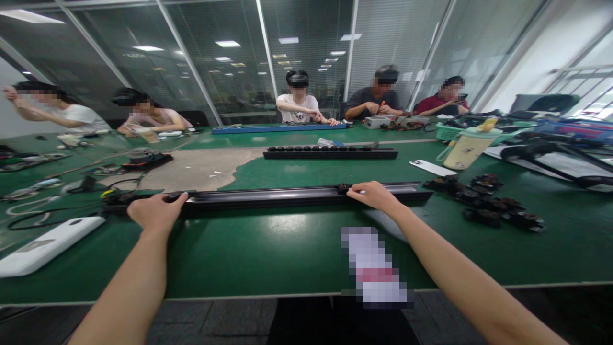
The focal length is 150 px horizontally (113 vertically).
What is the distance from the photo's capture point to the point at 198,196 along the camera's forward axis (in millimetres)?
453

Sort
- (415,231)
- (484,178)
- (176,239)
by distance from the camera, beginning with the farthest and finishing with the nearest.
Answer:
(484,178)
(176,239)
(415,231)

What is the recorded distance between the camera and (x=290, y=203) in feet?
1.405

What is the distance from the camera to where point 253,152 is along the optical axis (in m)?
0.836

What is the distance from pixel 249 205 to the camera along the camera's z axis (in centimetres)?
43.3

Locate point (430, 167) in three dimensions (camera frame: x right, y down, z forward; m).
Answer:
(0.479, -0.054, 0.588)

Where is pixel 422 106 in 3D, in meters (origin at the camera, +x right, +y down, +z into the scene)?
(1.420, -1.186, 1.866)

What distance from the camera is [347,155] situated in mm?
714

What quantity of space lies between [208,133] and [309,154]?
44.14 inches

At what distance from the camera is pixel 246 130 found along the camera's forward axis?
3.971 ft

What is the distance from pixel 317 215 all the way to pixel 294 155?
449mm

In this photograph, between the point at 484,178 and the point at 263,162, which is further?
the point at 263,162

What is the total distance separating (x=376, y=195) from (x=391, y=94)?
1.608m

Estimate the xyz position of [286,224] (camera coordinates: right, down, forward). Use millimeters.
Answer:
(-55, 155, 368)

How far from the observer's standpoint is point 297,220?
1.240 feet

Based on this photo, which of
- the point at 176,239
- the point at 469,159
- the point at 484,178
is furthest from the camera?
the point at 469,159

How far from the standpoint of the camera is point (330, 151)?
712 millimetres

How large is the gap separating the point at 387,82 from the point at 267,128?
1.140m

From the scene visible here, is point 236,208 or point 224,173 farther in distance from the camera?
point 224,173

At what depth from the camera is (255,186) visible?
1.711 ft

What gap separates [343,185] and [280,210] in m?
0.196

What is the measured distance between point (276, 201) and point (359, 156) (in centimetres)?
49.6

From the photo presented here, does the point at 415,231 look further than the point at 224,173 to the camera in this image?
No
